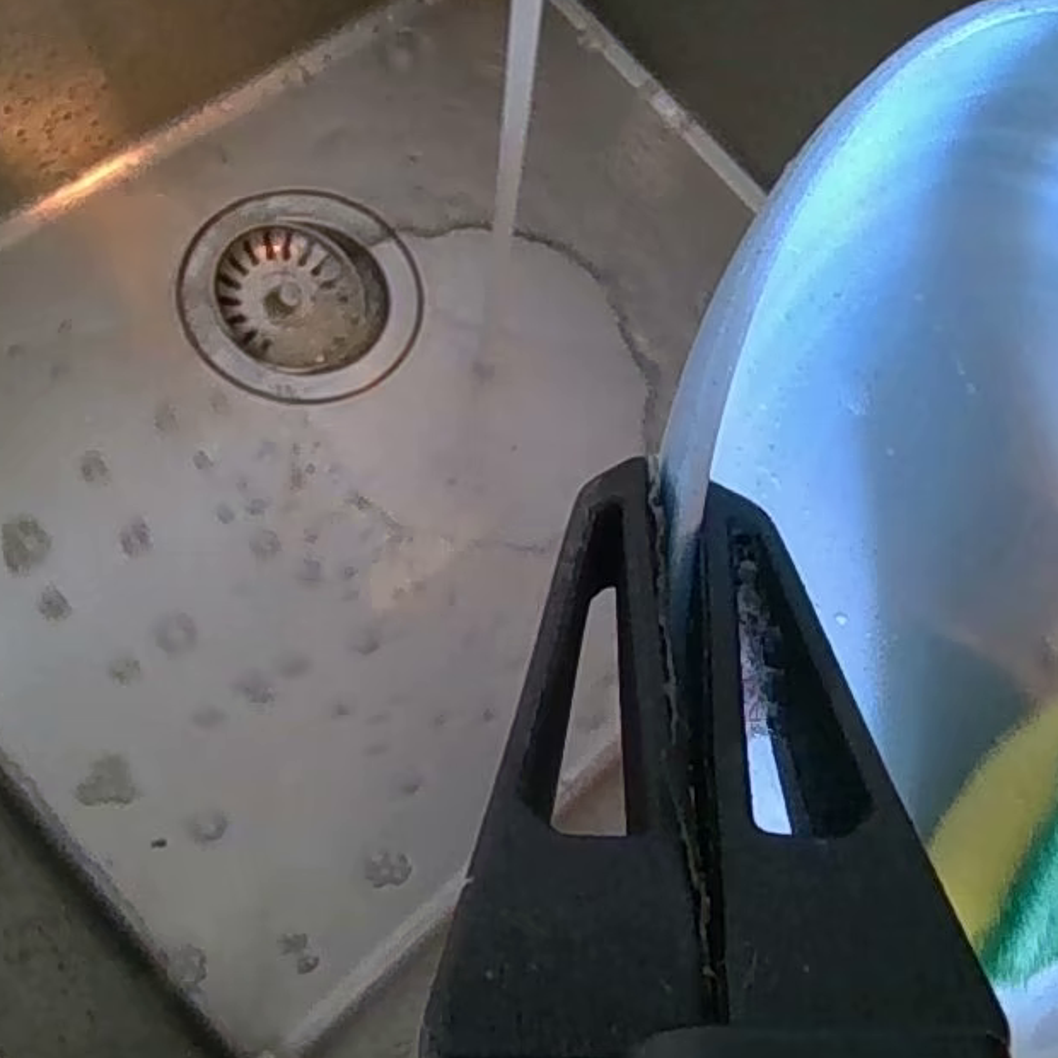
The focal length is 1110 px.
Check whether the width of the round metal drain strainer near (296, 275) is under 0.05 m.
No.

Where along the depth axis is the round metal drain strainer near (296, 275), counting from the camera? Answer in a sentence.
The depth of the round metal drain strainer near (296, 275) is 0.540 m.

